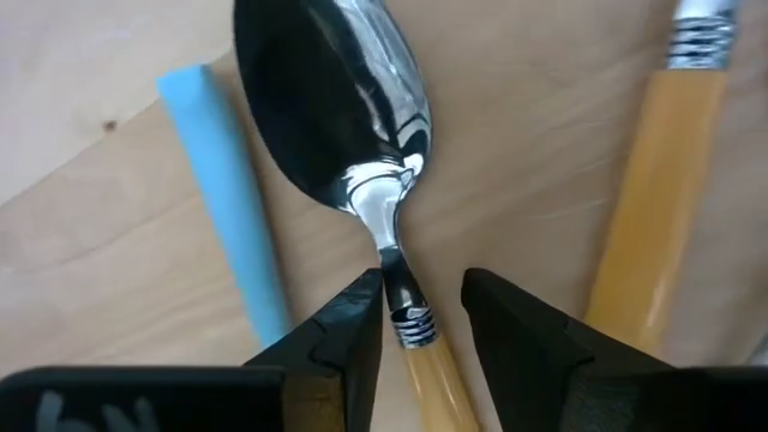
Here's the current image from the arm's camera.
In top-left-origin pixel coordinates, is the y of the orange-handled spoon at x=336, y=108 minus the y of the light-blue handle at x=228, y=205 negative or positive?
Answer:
Negative
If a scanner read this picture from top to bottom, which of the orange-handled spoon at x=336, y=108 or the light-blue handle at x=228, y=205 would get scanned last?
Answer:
The light-blue handle
